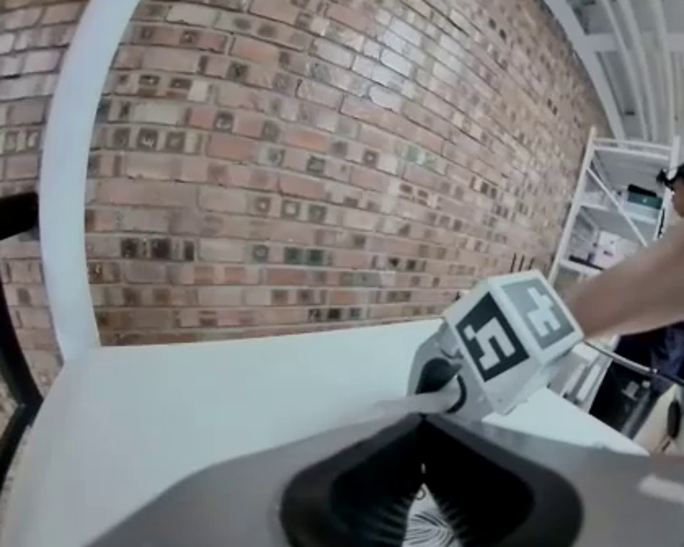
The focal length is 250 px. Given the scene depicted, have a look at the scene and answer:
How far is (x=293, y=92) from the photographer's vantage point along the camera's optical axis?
0.567m

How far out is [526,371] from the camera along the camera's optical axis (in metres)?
0.117

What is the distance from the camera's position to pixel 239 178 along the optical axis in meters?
0.596

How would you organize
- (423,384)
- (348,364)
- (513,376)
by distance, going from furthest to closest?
(348,364) > (423,384) > (513,376)

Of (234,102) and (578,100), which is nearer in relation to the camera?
(234,102)

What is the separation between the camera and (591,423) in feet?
0.807

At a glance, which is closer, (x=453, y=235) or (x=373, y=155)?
(x=373, y=155)

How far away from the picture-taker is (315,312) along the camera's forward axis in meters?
0.781

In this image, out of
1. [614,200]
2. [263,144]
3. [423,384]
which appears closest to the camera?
[423,384]

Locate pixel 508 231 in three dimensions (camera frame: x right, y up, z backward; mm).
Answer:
(794, 226, -1012)

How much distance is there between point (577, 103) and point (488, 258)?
4.103ft

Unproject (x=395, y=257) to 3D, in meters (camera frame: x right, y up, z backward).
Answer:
(0.181, 0.058, -0.827)

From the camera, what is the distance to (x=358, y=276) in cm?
79.7

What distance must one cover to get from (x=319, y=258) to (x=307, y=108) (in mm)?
405

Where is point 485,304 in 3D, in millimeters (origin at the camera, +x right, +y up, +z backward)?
(98, -21, -149)

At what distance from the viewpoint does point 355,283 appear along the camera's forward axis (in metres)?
0.800

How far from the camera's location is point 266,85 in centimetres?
54.2

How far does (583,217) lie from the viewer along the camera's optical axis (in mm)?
1304

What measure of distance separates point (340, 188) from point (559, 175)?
52.89 inches

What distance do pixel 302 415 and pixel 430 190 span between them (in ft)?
2.532

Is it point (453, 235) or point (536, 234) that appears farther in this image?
point (536, 234)

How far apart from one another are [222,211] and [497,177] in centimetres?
101.2

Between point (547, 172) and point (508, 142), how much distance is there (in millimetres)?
423
